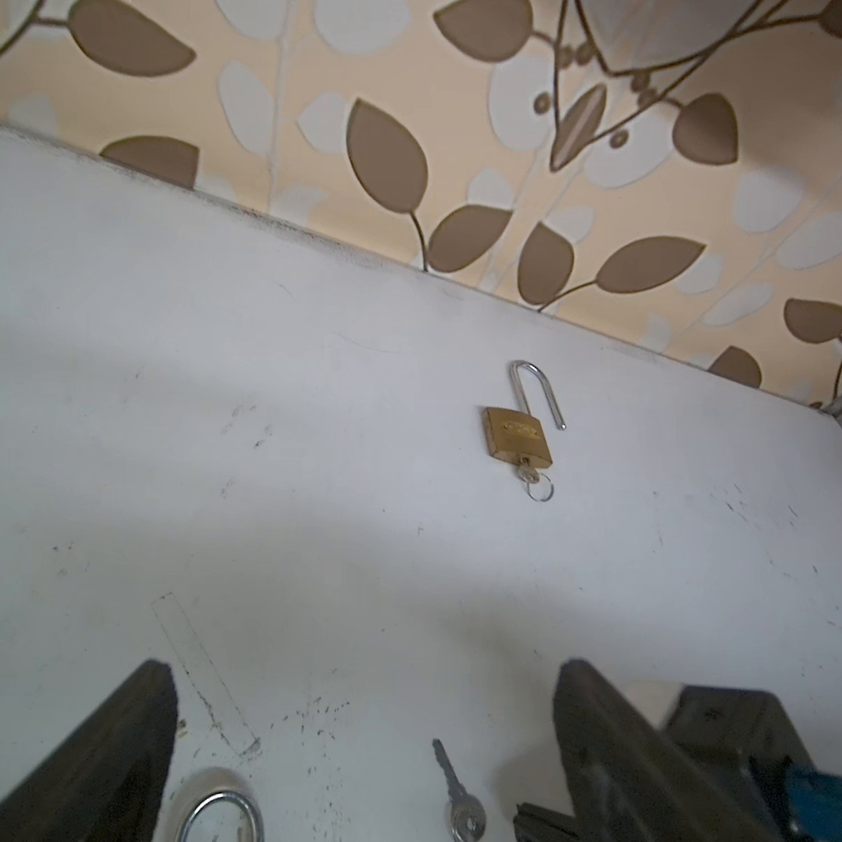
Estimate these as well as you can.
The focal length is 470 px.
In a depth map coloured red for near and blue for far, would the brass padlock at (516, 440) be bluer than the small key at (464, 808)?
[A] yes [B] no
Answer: [A] yes
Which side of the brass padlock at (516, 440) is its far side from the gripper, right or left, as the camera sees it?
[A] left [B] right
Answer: [B] right
